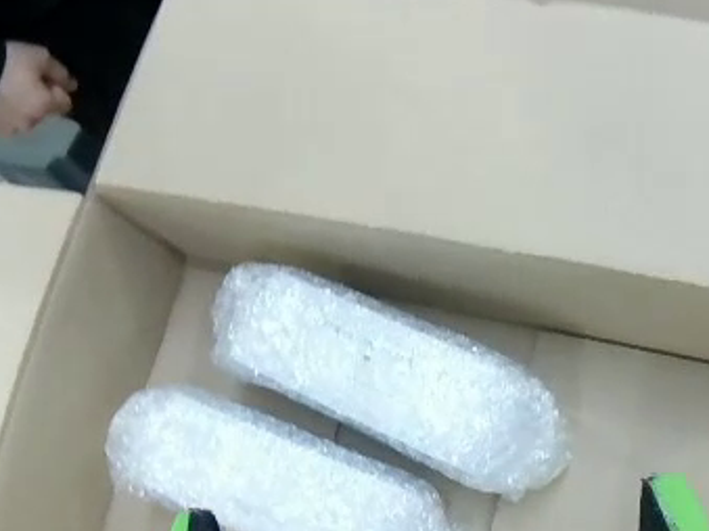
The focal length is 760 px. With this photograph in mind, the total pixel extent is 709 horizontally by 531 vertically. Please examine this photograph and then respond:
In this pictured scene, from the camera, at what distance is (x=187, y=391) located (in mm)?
350

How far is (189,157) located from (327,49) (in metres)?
0.08

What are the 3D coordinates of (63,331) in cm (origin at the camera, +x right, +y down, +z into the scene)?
(-14.9, 3.3, 36.6)

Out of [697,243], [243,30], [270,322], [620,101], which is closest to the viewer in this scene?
[697,243]

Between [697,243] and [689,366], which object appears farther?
[689,366]

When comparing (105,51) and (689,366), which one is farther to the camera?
(105,51)

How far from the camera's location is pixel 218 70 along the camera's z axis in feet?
1.19

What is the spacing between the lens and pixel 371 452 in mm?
376

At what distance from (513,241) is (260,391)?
183 mm

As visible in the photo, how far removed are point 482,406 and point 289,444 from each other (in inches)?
3.44

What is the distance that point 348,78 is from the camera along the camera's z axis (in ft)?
1.11

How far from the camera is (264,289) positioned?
0.35 meters

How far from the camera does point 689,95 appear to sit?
0.29 m

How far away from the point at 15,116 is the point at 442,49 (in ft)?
1.68

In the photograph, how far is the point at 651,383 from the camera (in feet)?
1.17

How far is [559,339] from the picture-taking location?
37.8 cm

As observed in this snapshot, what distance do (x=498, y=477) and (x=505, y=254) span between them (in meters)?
0.09

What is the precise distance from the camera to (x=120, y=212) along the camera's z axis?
0.39 m

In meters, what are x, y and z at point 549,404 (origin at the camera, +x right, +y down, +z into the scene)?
(0.080, 0.057, 0.300)

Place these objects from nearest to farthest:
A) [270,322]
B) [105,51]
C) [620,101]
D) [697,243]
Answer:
[697,243] → [620,101] → [270,322] → [105,51]

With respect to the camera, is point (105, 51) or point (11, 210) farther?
point (105, 51)

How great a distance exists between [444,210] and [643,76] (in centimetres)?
10.4

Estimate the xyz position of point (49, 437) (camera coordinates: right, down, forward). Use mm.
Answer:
(-160, 88, 366)
